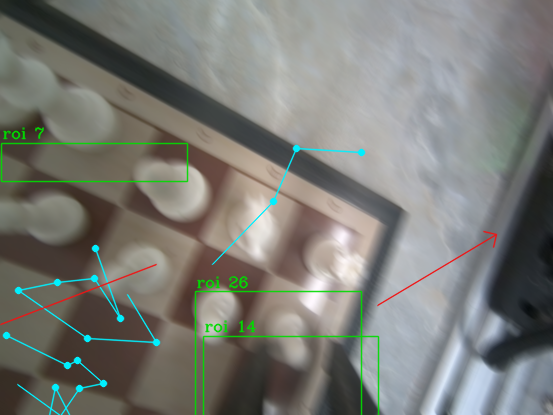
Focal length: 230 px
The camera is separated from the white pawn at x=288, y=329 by 9.9 centimeters.
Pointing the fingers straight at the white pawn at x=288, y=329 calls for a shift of 0.3 centimeters left and 0.4 centimeters up.
